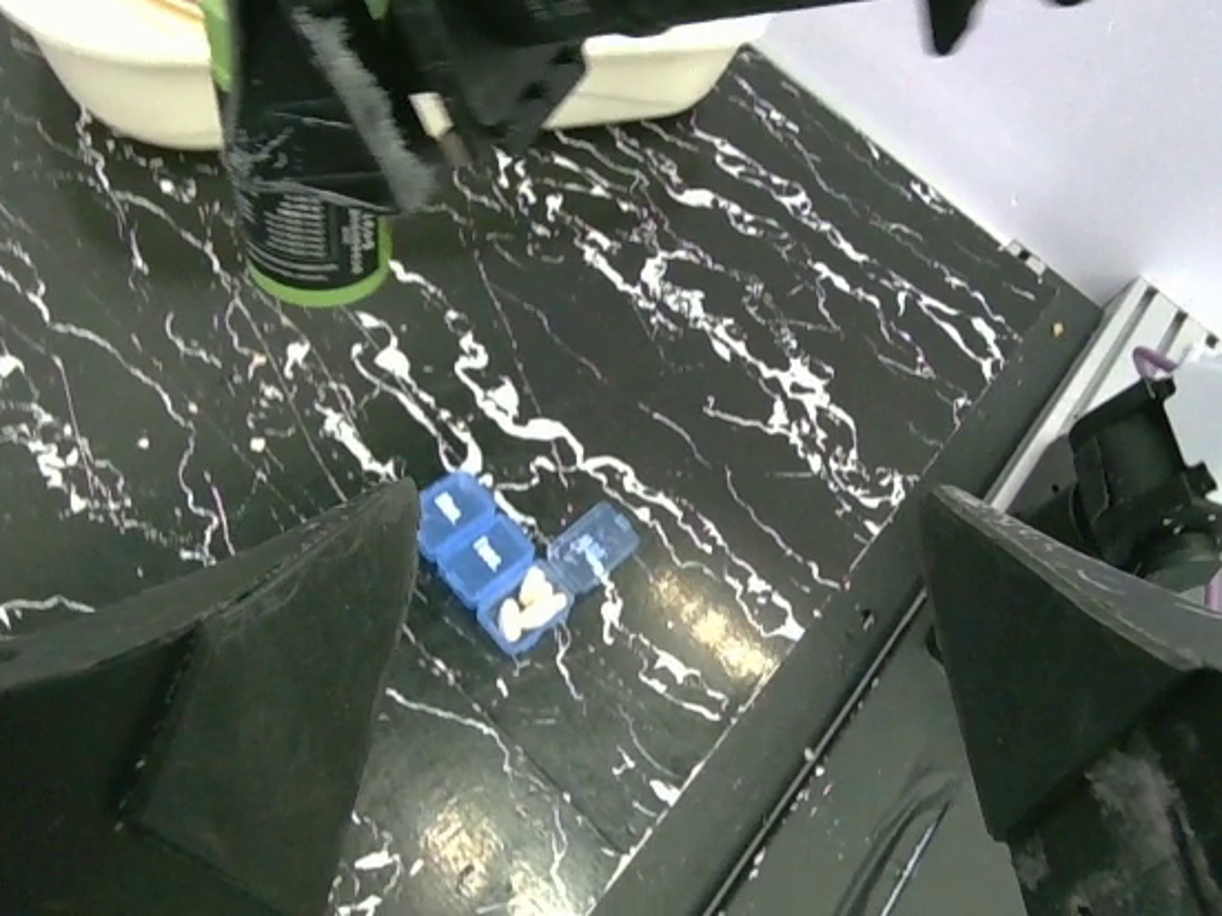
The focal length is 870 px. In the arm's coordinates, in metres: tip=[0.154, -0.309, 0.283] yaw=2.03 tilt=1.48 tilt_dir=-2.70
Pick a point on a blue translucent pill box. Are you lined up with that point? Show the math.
Blue translucent pill box: pixel (480, 551)
Where the gripper would land, going straight down: (480, 792)
Gap right in the picture ~ -0.017 m
Gap up in the picture ~ 0.097 m
Picture right, in the arm's axes = (cos(yaw), sin(yaw)) = (cos(2.03), sin(2.03)) = (-0.443, 0.896)
Picture up, in the arm's axes = (-sin(yaw), cos(yaw)) = (-0.896, -0.443)
Move = gap right * picture right + gap up * picture up = -0.017 * (-0.443, 0.896) + 0.097 * (-0.896, -0.443) = (-0.079, -0.058) m
Target = tip + move = (0.154, -0.309) + (-0.079, -0.058) = (0.075, -0.367) m
Length of the move = sqrt((-0.079)**2 + (-0.058)**2) = 0.098 m
Lined up (within 0.02 m)? 0.098 >= 0.02, so no
